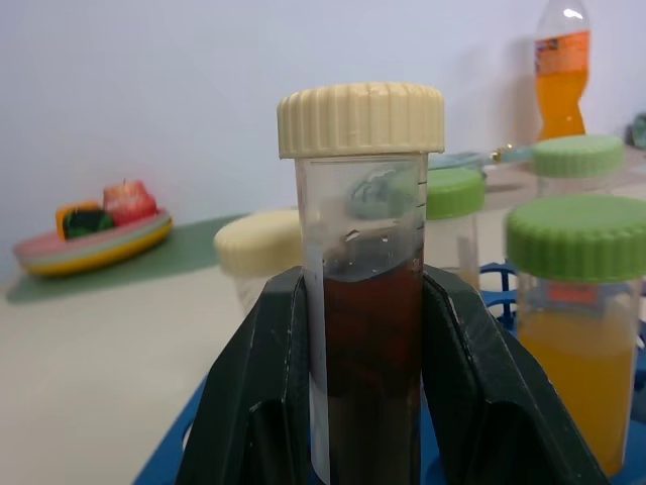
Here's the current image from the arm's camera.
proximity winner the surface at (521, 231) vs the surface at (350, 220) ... the surface at (350, 220)
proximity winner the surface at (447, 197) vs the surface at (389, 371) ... the surface at (389, 371)
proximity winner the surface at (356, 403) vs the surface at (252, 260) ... the surface at (356, 403)
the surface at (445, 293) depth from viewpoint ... 76 millimeters
